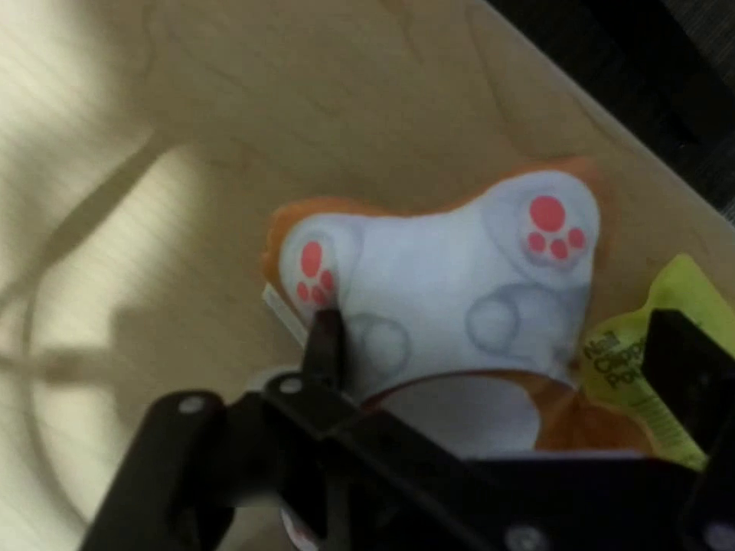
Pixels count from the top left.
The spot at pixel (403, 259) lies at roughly 15.6 centimetres from the camera.
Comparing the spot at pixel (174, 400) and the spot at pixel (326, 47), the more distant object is the spot at pixel (326, 47).
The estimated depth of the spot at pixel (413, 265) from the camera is 15.5 centimetres.
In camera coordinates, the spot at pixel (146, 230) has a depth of 20.3 centimetres.
